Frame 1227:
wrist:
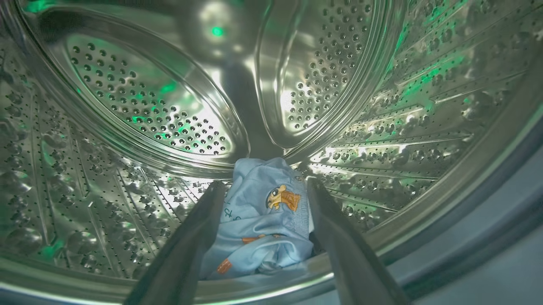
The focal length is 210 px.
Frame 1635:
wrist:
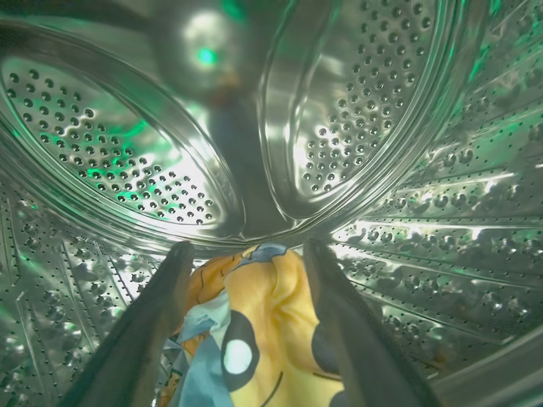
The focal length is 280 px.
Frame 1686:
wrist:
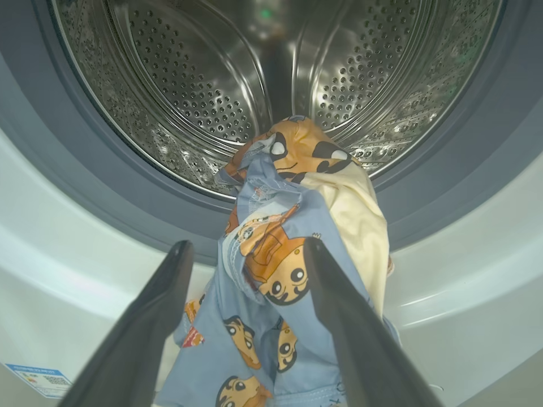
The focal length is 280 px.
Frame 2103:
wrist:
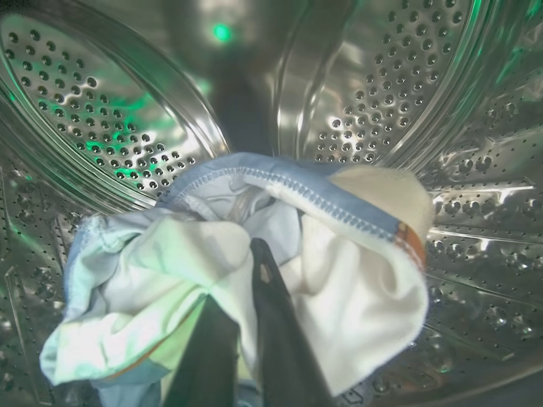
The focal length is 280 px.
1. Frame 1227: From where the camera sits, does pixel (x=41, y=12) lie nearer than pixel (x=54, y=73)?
Yes
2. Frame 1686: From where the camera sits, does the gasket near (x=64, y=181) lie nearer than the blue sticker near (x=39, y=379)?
Yes
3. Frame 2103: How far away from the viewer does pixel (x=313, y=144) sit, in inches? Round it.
12 inches or so.
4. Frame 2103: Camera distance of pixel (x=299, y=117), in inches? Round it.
I'd say 12 inches.
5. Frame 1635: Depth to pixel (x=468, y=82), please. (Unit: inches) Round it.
Roughly 10 inches from the viewpoint.
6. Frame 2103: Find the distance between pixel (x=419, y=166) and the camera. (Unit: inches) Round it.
Approximately 11 inches.
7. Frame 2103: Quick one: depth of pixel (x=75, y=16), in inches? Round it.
The depth is 9 inches.
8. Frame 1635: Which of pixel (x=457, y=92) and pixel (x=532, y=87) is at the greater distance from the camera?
Pixel (x=457, y=92) is further away.
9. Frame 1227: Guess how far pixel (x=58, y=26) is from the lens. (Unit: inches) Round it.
Depth: 9 inches.
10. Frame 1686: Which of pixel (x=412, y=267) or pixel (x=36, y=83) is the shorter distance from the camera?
That would be pixel (x=36, y=83).
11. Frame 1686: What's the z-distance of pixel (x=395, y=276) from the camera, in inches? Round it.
9 inches, roughly.
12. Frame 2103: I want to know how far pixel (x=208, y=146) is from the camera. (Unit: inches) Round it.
Approximately 12 inches.
